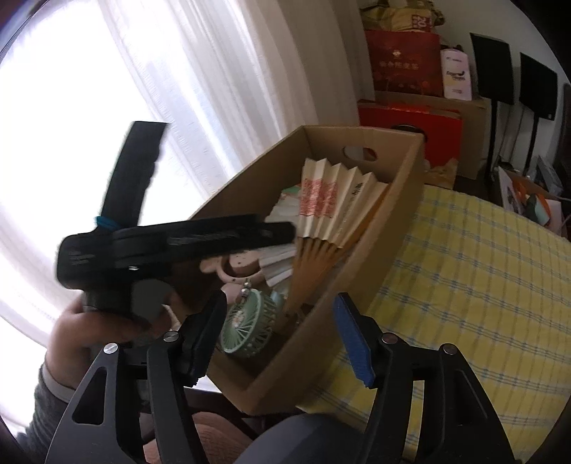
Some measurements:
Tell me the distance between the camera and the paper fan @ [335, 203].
Its depth is about 30.1 centimeters.

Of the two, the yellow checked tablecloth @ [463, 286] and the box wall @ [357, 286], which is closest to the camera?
The closer one is the box wall.

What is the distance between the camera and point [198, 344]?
7.3 centimeters from the camera.

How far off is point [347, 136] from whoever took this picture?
It's roughly 34.8 centimeters from the lens.

